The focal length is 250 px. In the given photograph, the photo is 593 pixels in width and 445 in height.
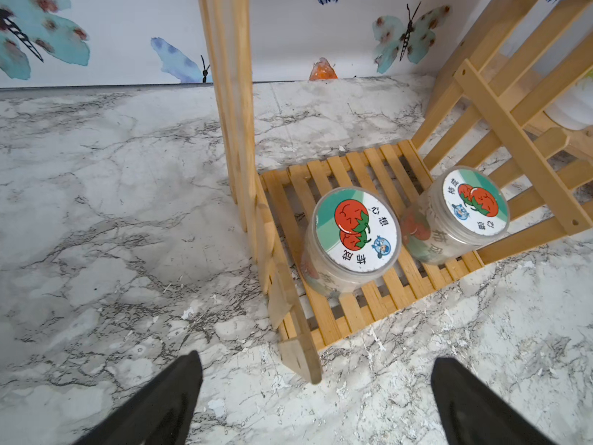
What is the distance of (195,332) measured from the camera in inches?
10.40

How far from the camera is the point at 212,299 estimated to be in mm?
279

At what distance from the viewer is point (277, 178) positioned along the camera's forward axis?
0.331 m

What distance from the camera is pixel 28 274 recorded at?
267mm

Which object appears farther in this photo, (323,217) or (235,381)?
(235,381)

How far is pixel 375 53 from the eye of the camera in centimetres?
45.1

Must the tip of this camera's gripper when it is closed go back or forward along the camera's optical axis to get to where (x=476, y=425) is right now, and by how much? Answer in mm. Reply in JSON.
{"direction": "back", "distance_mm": 28}

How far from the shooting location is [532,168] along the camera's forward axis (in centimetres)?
23.7

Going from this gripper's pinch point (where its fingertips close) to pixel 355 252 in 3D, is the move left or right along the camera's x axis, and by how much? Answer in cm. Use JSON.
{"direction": "right", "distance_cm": 4.3}

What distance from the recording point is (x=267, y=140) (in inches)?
14.79

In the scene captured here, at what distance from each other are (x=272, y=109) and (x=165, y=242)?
0.243 metres

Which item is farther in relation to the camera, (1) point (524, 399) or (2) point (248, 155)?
(1) point (524, 399)

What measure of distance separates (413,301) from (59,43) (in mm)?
526

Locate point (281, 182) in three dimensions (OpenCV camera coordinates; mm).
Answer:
(-18, -49, 334)

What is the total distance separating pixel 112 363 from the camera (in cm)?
24.6

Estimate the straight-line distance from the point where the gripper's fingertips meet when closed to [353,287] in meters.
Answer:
0.140

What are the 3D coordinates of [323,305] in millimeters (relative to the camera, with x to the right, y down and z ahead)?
(31, 85, 271)

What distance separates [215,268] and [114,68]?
0.307 meters

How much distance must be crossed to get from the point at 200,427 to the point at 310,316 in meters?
0.136

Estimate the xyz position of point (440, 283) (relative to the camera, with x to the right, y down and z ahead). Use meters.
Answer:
(0.182, 0.072, 0.299)

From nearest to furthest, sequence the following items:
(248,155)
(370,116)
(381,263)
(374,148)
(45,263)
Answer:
(248,155)
(381,263)
(45,263)
(374,148)
(370,116)

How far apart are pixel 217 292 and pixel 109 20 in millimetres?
340

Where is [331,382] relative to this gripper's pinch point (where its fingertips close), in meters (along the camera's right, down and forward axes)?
(0.030, 0.107, 0.166)

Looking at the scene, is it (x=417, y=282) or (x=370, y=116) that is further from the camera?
(x=370, y=116)

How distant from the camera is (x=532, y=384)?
285 millimetres

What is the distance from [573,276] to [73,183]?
0.708 metres

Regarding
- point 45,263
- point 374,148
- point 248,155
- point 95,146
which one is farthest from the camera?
point 374,148
